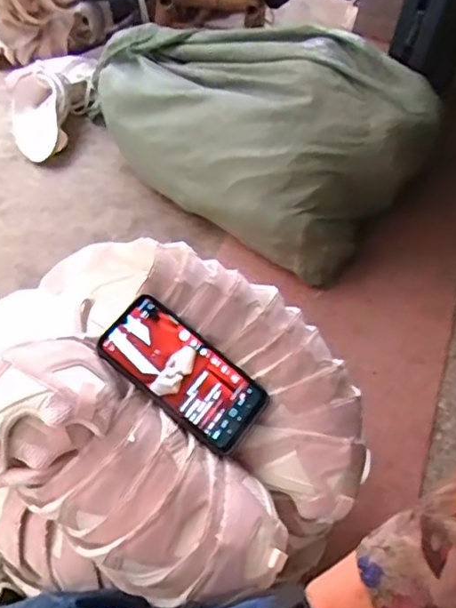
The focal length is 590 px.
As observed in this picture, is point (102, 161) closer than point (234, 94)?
No

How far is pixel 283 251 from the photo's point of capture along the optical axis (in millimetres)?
1183

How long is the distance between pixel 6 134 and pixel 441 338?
1.215 m

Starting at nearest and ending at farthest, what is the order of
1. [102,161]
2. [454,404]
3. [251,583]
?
[251,583] → [454,404] → [102,161]

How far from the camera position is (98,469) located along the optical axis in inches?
20.11

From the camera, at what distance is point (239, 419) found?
0.576 metres

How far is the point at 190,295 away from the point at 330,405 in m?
0.184

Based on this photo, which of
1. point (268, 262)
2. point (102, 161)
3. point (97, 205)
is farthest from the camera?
point (102, 161)

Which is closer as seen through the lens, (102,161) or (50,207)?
(50,207)

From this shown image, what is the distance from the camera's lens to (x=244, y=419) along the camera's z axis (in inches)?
22.79

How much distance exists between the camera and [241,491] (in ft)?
1.767

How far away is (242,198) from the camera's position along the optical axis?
45.82 inches

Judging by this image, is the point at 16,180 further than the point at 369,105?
Yes

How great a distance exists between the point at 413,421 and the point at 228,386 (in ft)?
1.945

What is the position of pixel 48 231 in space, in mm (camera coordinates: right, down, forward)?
(-401, -162, 1321)

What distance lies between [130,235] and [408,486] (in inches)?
29.97

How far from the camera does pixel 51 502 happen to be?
532 mm

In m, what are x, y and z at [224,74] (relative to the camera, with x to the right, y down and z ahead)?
(-0.007, -0.478, 1.220)

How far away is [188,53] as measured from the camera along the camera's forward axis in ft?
4.222

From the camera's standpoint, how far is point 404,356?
1.146 m

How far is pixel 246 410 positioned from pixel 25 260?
839 millimetres

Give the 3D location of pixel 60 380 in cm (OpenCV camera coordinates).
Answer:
(-14.2, 6.5, 50.4)

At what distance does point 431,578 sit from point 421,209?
1.135m
